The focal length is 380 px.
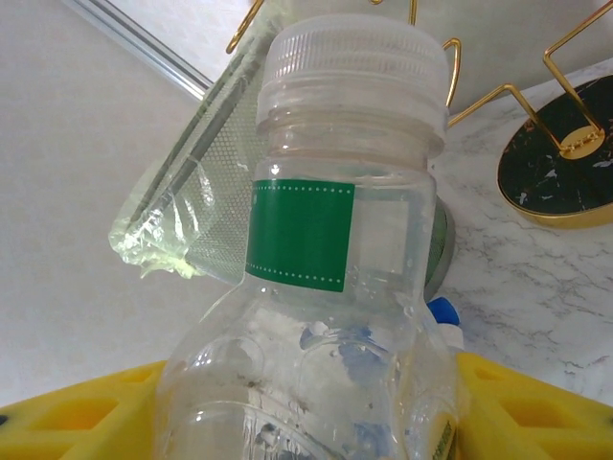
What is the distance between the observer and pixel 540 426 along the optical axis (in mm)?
62

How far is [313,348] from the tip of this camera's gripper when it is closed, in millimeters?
24

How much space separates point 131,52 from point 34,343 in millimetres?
536

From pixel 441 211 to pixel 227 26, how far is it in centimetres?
43.0

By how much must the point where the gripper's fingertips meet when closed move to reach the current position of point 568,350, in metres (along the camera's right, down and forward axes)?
(0.193, 0.050, 0.183)

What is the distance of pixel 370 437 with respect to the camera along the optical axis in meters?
0.065

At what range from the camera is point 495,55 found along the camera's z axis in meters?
0.439

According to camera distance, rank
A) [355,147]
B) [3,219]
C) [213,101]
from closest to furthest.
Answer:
[355,147] → [213,101] → [3,219]

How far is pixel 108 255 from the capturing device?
66.3 centimetres

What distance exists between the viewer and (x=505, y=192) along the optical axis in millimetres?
370

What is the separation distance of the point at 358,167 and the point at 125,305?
27.35 inches

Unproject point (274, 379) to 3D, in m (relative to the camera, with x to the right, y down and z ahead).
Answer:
(-0.006, 0.027, 0.070)

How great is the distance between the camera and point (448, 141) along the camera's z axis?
518 millimetres

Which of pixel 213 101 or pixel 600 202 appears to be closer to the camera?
pixel 213 101

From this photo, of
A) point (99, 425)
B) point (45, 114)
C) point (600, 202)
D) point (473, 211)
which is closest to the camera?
point (99, 425)

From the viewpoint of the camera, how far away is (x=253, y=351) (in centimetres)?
7.4

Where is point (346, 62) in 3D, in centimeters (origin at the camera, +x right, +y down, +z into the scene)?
(0.9, -3.7, 8.1)

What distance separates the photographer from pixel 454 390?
73mm

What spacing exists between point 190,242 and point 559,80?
32.2cm

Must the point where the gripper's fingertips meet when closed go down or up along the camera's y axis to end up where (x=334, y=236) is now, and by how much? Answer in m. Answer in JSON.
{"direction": "up", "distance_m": 0.035}

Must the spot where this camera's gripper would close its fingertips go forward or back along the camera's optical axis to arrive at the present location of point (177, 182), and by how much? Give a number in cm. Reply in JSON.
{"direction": "forward", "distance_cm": 17.6}

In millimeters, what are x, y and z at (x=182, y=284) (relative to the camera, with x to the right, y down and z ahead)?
(-240, 99, 729)

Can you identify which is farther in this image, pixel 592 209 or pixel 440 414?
pixel 592 209

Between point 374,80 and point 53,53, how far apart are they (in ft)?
2.477

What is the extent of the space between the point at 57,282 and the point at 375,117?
69.4 cm

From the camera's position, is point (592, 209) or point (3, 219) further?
point (3, 219)

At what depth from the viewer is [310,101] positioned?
0.083 m
